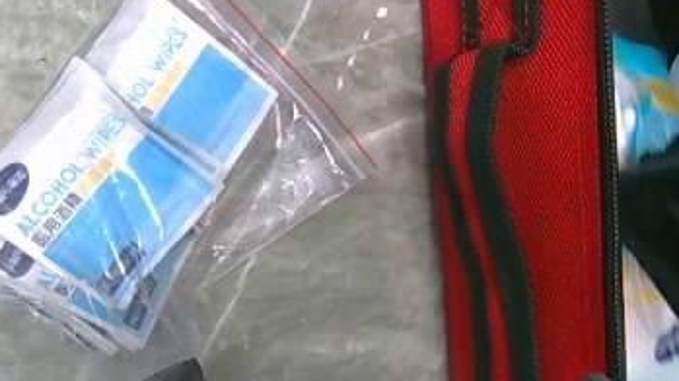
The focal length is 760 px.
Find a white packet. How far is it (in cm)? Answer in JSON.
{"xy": [88, 191], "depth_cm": 20.4}
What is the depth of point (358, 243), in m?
0.265
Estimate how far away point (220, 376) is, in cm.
24.5
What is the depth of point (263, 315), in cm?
25.0
